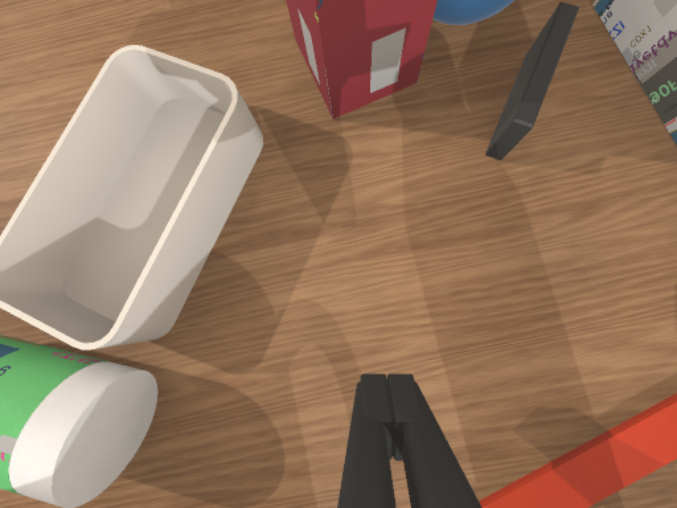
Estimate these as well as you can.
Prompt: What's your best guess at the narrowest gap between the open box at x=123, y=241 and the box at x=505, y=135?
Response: 11 cm

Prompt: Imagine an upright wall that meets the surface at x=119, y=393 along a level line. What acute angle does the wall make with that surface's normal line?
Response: 90°

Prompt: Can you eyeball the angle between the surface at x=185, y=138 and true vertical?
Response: 90°

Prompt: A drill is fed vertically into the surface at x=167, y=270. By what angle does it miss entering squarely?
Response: 90°

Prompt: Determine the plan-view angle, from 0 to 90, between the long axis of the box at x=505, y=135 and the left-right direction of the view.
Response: 66°

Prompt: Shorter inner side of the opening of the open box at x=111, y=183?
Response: 6 cm

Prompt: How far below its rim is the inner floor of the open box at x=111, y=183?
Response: 3 cm

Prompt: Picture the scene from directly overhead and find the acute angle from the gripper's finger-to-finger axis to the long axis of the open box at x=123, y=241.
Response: 66°

